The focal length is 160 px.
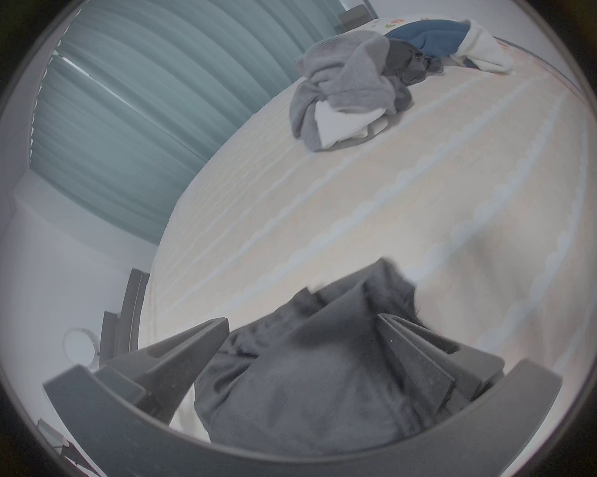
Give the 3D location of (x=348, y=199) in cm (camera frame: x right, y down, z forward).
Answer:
(5.5, -4.3, 17.1)

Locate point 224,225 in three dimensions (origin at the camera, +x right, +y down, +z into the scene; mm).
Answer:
(-158, -28, 328)

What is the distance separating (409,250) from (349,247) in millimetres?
53

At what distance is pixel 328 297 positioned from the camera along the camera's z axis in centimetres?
13.0

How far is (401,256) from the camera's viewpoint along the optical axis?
0.12 m

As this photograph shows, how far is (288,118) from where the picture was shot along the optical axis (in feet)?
1.33

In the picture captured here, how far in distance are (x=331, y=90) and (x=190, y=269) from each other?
0.45m

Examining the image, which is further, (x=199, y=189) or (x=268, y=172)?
(x=199, y=189)

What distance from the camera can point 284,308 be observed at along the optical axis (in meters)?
0.15

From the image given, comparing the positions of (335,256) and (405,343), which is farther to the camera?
(335,256)

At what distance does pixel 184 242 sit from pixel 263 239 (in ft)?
1.39

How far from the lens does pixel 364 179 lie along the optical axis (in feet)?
0.55

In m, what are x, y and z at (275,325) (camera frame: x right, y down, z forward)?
(-0.022, 0.085, 0.145)

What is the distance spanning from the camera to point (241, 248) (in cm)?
25.1

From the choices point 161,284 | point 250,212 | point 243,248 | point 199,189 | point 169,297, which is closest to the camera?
point 243,248

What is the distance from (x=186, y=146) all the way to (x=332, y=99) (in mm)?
1525

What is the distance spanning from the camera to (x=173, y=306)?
1.150ft

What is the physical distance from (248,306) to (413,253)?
0.19 m

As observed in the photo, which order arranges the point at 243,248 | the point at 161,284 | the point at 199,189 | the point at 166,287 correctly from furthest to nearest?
the point at 199,189
the point at 161,284
the point at 166,287
the point at 243,248

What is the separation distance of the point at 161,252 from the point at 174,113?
1087mm

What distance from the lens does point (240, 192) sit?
352mm

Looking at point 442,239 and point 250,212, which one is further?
point 250,212

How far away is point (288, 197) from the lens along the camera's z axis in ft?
0.77
